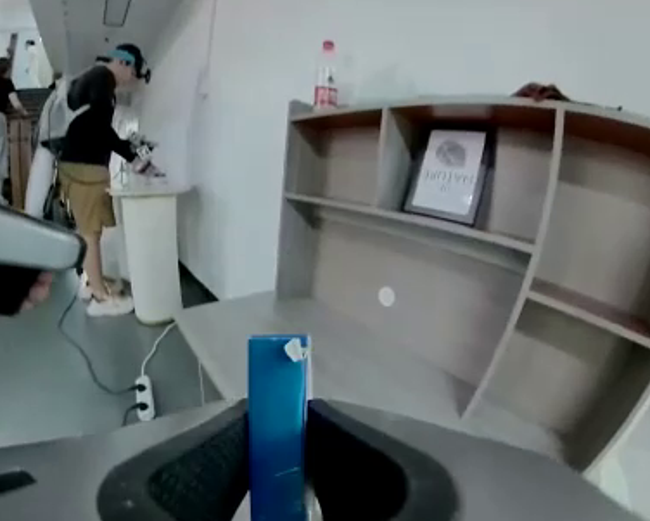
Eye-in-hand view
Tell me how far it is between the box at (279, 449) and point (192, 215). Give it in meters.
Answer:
1.886
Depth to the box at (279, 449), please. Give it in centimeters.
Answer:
8.7
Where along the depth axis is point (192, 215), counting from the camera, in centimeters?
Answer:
168.8
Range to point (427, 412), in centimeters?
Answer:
46.2
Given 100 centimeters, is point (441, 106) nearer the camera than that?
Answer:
yes
